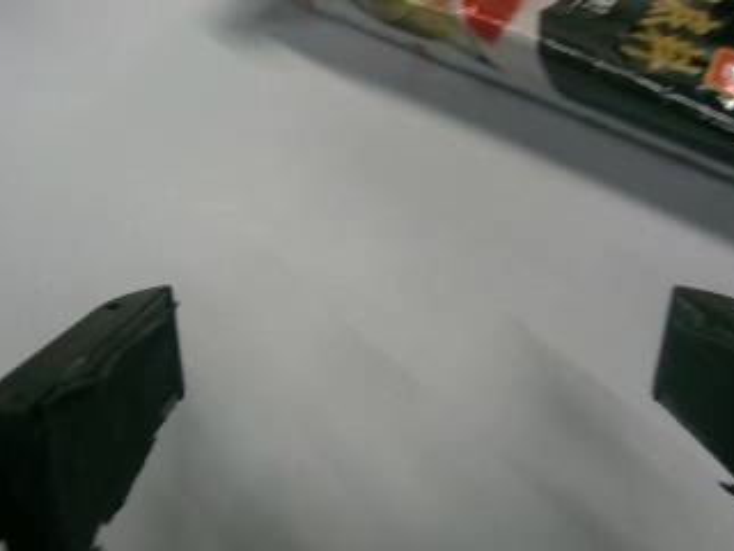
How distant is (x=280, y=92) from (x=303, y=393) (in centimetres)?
9.8

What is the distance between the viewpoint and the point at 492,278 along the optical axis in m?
0.136

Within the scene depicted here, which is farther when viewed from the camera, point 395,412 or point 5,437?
point 395,412

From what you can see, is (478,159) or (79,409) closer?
(79,409)

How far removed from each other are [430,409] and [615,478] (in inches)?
1.80

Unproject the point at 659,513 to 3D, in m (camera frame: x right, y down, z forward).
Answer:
(0.067, 0.054, 0.113)

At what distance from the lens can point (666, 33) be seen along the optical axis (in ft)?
0.422

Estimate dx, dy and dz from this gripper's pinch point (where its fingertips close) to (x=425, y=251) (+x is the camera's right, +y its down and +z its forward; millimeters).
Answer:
(6, -13, 28)

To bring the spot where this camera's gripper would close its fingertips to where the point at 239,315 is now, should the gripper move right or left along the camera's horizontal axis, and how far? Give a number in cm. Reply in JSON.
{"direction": "left", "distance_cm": 4.5}

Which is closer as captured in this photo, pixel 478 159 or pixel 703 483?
pixel 703 483

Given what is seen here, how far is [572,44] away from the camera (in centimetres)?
13.0

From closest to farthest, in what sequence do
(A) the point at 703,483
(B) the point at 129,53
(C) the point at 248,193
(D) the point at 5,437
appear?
(D) the point at 5,437 < (A) the point at 703,483 < (C) the point at 248,193 < (B) the point at 129,53

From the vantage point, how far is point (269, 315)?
0.443 feet

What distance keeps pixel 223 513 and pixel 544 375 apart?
85 millimetres

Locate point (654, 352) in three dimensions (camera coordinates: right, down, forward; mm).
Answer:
(74, 20, 127)

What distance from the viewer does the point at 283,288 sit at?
0.452ft

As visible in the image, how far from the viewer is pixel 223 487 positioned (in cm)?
11.9

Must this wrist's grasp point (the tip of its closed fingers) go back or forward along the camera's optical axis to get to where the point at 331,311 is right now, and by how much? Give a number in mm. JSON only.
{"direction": "forward", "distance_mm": 22}

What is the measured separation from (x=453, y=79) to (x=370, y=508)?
0.428 feet

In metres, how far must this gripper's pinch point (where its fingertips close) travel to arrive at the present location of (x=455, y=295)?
0.026

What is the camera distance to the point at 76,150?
0.159 m

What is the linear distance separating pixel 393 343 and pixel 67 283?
0.307 feet

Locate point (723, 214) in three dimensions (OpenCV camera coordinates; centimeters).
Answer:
(10.2, -1.7, 14.0)

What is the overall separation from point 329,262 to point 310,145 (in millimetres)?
41

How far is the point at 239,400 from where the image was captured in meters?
0.127

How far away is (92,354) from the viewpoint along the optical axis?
0.067 meters

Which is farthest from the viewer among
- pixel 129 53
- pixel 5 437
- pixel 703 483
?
pixel 129 53
